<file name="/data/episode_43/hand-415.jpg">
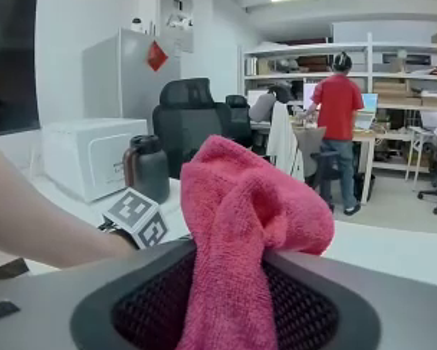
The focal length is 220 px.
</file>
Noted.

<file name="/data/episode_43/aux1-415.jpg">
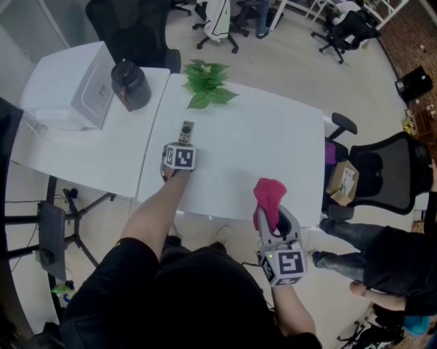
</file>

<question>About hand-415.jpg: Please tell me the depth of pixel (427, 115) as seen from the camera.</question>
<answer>6.4 ft</answer>
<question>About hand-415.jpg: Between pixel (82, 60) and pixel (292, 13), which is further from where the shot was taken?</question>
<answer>Pixel (292, 13)</answer>
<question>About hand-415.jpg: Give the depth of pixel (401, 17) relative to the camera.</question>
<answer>7.3 ft</answer>
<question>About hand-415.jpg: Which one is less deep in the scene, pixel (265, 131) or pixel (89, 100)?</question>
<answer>Pixel (89, 100)</answer>
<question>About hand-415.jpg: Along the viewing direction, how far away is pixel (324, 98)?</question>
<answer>5.8 ft</answer>
